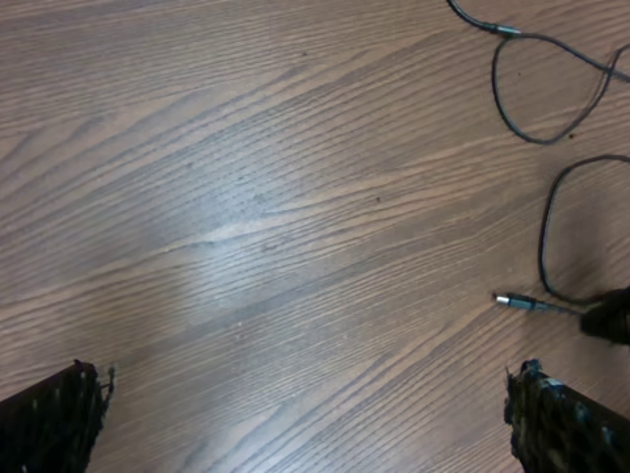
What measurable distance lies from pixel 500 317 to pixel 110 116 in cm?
41.8

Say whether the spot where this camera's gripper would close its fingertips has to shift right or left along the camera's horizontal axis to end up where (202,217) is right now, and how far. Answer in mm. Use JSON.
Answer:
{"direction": "left", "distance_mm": 95}

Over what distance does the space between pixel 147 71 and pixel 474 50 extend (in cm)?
33.6

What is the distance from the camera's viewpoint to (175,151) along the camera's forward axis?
36.5 cm

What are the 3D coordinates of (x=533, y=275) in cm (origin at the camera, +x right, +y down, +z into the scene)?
(23.6, 4.2, 45.9)

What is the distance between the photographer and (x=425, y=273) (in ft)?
1.388

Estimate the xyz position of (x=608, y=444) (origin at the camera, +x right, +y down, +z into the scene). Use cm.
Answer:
(4.6, 3.3, 6.7)

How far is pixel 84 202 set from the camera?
0.342 m

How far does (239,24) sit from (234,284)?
0.776 ft

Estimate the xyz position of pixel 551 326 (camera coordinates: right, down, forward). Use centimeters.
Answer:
(25.7, 9.8, 46.2)

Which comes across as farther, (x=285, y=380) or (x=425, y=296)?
(x=425, y=296)

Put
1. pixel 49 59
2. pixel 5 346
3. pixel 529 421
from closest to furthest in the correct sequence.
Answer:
pixel 529 421
pixel 5 346
pixel 49 59

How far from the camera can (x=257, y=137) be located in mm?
386

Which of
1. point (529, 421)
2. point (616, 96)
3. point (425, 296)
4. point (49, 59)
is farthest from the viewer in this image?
point (616, 96)

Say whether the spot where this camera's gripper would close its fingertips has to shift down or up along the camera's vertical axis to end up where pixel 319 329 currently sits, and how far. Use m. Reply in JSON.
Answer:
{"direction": "down", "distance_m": 0.050}

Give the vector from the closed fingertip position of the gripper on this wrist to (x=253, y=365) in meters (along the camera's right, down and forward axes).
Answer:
(-0.051, 0.078, 0.275)

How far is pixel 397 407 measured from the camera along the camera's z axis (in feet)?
1.327

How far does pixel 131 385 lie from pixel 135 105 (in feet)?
0.760

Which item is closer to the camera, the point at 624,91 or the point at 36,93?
the point at 36,93

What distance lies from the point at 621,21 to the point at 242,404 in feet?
2.047

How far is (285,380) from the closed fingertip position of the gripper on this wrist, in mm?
298

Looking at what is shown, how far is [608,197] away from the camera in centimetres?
49.8

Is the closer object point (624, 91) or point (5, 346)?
point (5, 346)

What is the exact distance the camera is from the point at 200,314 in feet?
1.184

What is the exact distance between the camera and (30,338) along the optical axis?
324 mm

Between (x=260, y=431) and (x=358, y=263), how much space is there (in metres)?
0.173

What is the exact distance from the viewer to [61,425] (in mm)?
80
